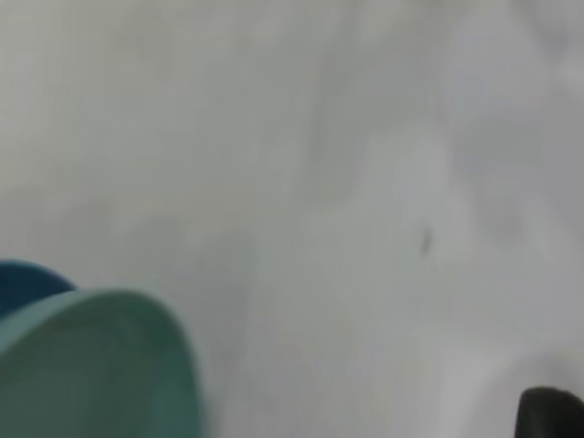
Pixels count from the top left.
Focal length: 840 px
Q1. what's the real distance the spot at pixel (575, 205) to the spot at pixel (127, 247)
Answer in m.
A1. I get 0.226 m.

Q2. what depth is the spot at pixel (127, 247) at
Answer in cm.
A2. It's roughly 43.2 cm from the lens.

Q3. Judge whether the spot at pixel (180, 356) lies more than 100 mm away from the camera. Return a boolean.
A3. true

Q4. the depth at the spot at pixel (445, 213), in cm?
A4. The spot at pixel (445, 213) sits about 42.4 cm away.

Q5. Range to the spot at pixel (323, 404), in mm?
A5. I'd estimate 381 mm.

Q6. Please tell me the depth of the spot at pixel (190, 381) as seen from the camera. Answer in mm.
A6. Somewhere near 334 mm.

